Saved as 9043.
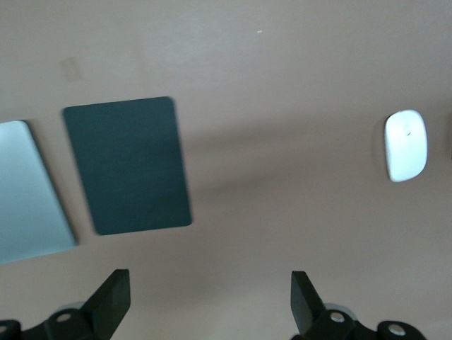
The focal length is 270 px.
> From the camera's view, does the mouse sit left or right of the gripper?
right
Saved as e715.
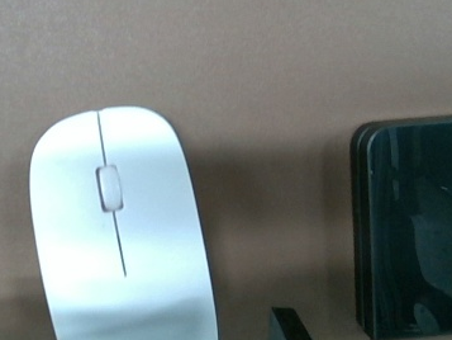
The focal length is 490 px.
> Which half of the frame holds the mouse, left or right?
left
